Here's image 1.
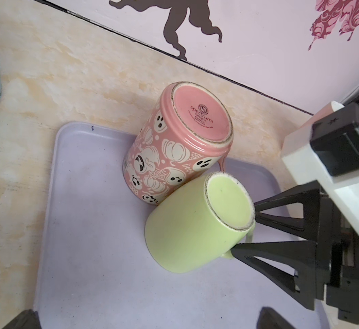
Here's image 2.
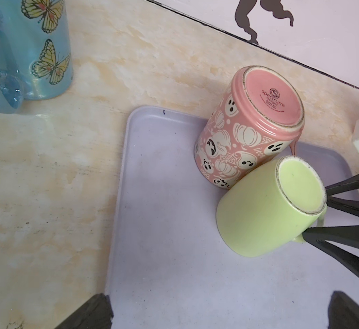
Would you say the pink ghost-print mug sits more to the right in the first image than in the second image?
No.

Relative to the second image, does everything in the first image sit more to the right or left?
Left.

